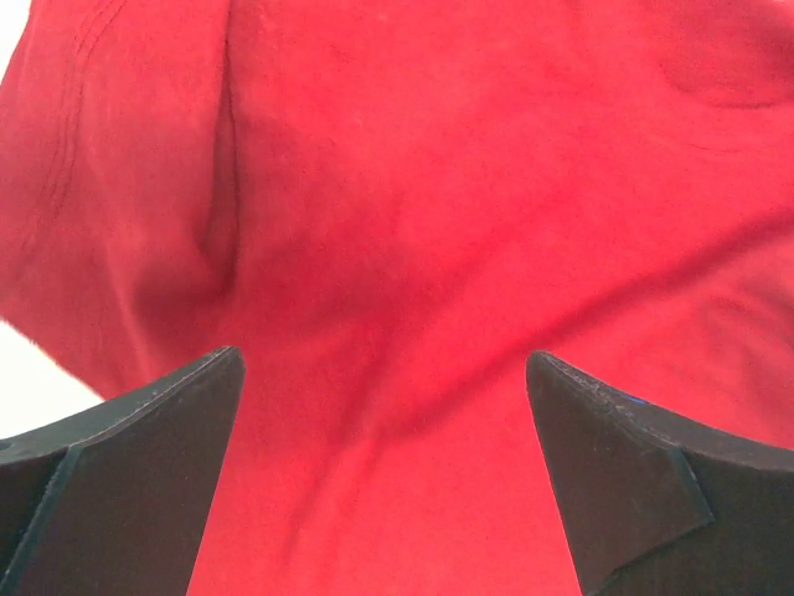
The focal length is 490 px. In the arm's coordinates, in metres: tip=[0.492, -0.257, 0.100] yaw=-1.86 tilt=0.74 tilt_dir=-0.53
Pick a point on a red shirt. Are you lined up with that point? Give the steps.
Red shirt: at (390, 198)
Where the gripper would land, going straight down: (351, 318)
Offset right in the image ~ 0.017 m
Offset up in the image ~ 0.053 m
Image right, in the arm's axes = (cos(yaw), sin(yaw)) = (cos(-1.86), sin(-1.86)) = (-0.285, -0.958)
Image up, in the arm's axes = (-sin(yaw), cos(yaw)) = (0.958, -0.285)
Move = offset right * image right + offset up * image up = 0.017 * (-0.285, -0.958) + 0.053 * (0.958, -0.285) = (0.046, -0.031) m
Goal = tip + move = (0.492, -0.257) + (0.046, -0.031) = (0.538, -0.288) m
Length of the move = sqrt(0.046**2 + (-0.031)**2) = 0.055 m
Lined up (within 0.02 m)? 0.055 >= 0.02, so no
